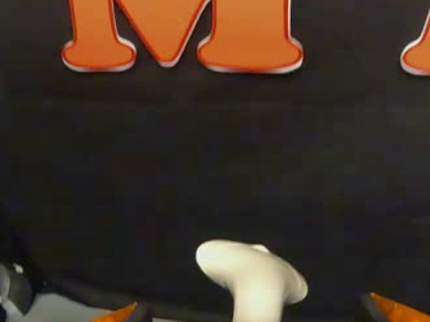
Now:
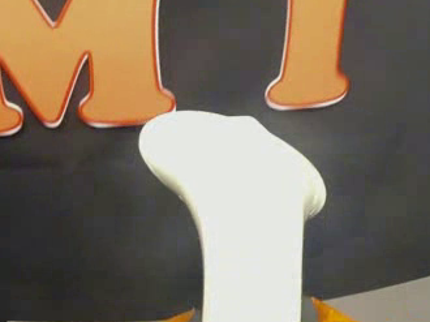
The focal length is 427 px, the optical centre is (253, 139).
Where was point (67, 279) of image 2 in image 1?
[163, 211]
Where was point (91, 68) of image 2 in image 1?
[214, 10]
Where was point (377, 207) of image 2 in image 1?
out of view
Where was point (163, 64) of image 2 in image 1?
[294, 13]
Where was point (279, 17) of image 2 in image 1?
out of view
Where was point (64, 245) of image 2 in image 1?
[166, 180]
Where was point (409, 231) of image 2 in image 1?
out of view
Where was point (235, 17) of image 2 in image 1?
out of view
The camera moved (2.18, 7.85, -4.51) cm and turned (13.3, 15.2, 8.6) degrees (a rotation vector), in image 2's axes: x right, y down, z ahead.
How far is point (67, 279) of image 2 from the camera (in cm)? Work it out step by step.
In image 1: (163, 211)
Lens distortion: too large to triangulate
Estimated depth ≈ 80.7 cm
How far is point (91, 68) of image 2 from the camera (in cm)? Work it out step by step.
In image 1: (214, 10)
Lens distortion: too large to triangulate
Estimated depth ≈ 64.5 cm
